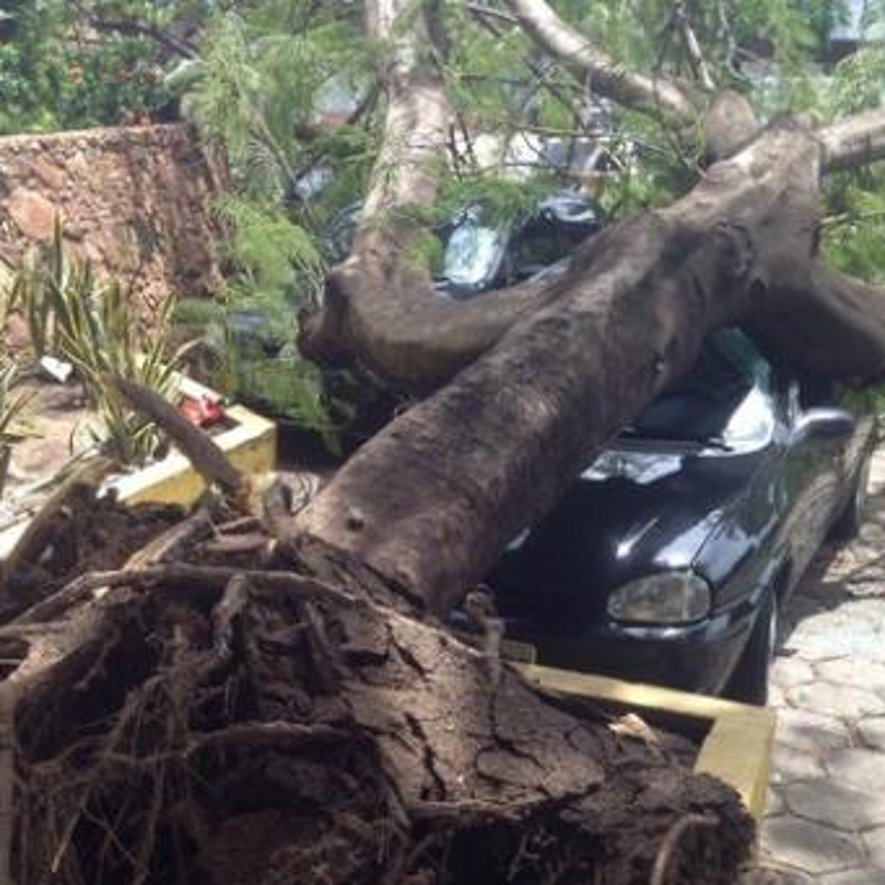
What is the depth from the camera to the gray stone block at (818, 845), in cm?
439.8
